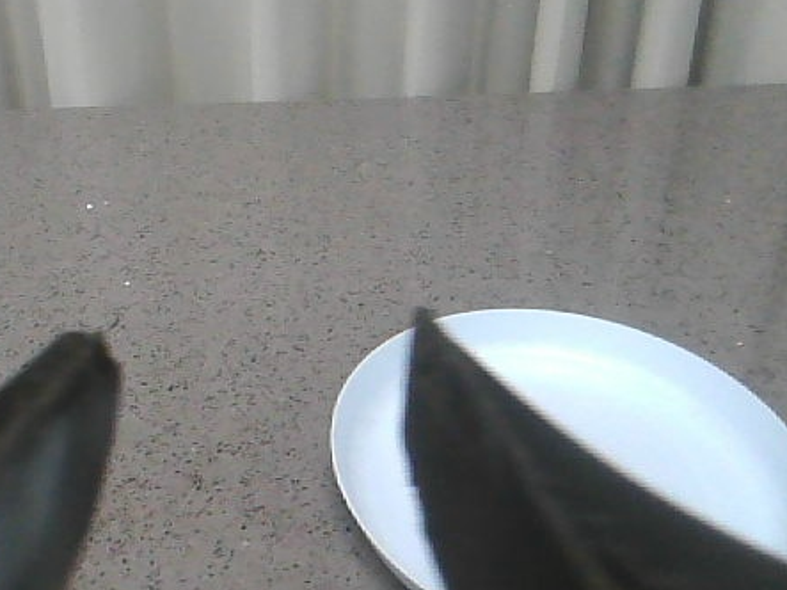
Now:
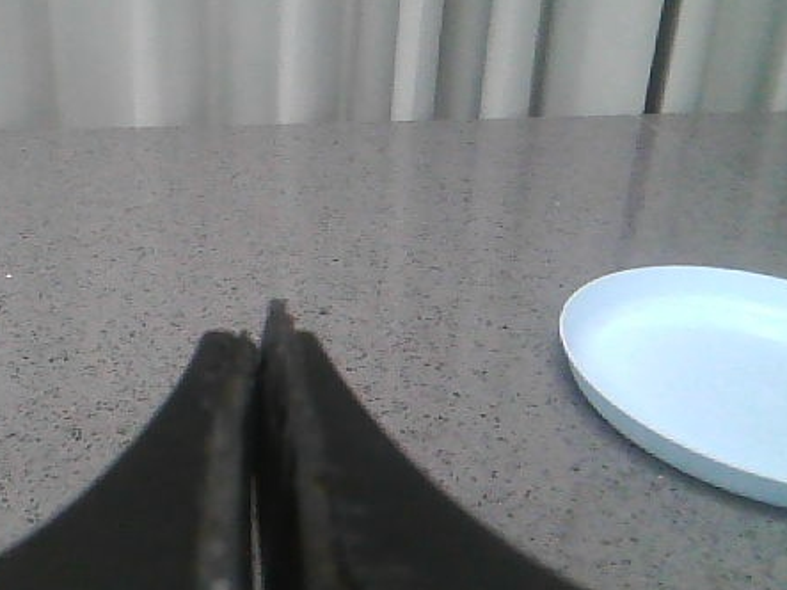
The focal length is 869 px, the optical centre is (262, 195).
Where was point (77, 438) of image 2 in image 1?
[198, 486]
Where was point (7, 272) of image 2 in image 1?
[125, 279]
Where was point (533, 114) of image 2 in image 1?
[695, 82]
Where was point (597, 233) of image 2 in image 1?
[776, 240]
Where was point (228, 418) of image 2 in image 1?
on the gripper
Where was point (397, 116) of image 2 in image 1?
[536, 87]
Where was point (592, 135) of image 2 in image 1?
[765, 110]
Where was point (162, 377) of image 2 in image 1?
[286, 415]
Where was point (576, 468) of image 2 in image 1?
hidden
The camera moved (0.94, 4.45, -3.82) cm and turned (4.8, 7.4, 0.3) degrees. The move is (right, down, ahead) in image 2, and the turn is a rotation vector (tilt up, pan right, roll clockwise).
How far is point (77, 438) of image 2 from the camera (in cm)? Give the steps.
Same point in image 1: (198, 486)
Lens distortion: small
Without the rotation = (198, 486) rotated by (-4.8, -7.4, -0.3) degrees = (81, 577)
Disparity in y = 577 - 438 = 139 px
Pixels from centre = 577 - 195 = 382 px
Depth = (focal length * move down - pixels from centre * move ahead) / disparity = (869 * 4.45 - 382 * (-3.82)) / 139 = (3867.05 - (-1459.24)) / 139 = 5326.29 / 139 = 38.3 cm
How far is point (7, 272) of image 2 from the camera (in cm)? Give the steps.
Same point in image 1: (125, 279)
Lens distortion: small
Without the rotation = (125, 279) rotated by (-4.8, -7.4, -0.3) degrees = (5, 358)
Disparity in y = 358 - 272 = 86 px
Pixels from centre = 358 - 195 = 163 px
Depth = (focal length * move down - pixels from centre * move ahead) / disparity = (869 * 4.45 - 163 * (-3.82)) / 86 = (3867.05 - (-622.66)) / 86 = 4489.71 / 86 = 52.2 cm
